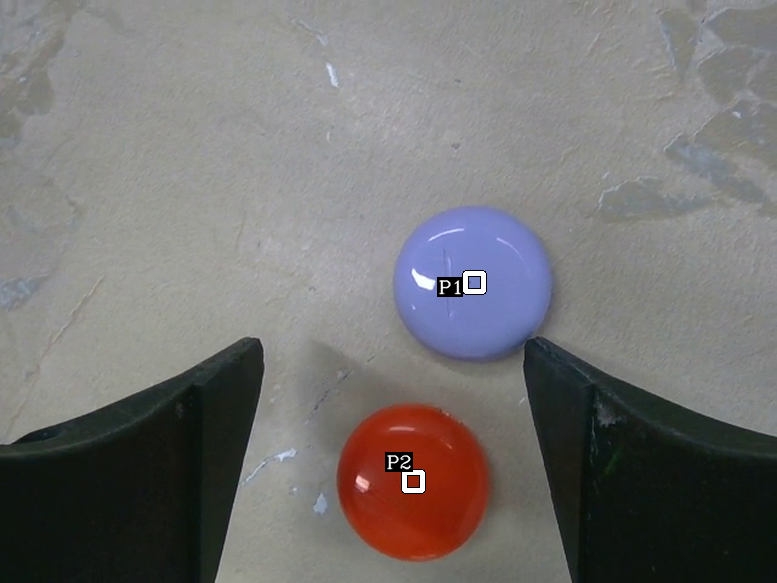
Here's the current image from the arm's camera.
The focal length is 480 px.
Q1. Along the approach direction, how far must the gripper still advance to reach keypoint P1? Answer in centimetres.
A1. 1.5

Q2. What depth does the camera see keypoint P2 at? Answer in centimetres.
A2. 14.7

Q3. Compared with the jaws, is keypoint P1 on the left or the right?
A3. right

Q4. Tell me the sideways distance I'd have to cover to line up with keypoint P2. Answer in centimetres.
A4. 0.6 to the right

